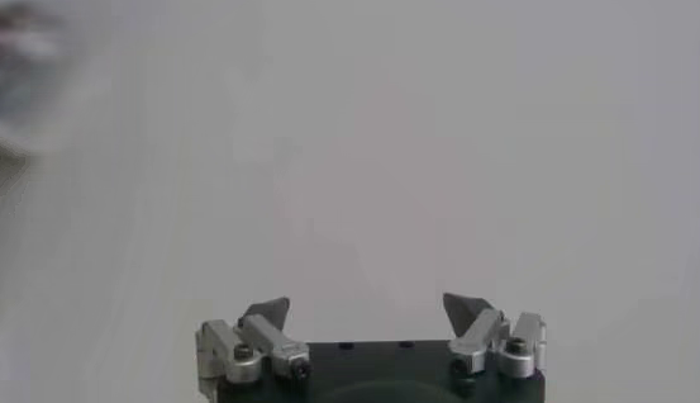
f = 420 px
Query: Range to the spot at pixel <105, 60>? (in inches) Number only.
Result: 31.2
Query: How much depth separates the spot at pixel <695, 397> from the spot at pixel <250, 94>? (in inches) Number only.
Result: 10.5
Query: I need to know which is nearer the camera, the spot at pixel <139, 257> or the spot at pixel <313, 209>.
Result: spot at pixel <313, 209>
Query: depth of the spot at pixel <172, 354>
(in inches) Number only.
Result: 19.2
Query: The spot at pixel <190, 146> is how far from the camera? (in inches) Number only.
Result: 24.2
